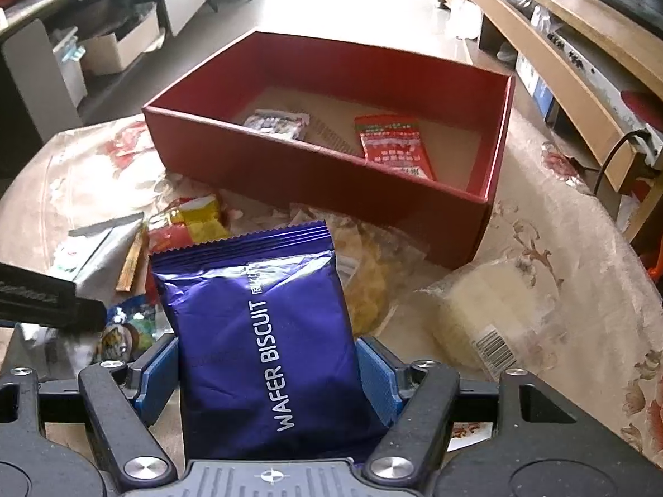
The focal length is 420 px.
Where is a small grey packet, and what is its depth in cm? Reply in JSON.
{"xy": [277, 123], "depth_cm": 36.3}
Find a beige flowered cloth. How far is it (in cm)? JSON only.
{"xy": [606, 319], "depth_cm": 22.1}
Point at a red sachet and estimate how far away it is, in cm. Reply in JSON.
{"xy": [396, 146], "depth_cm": 33.5}
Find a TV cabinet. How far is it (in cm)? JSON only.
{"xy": [548, 58], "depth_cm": 43.5}
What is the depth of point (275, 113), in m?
0.375
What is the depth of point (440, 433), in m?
0.065
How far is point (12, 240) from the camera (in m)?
0.338
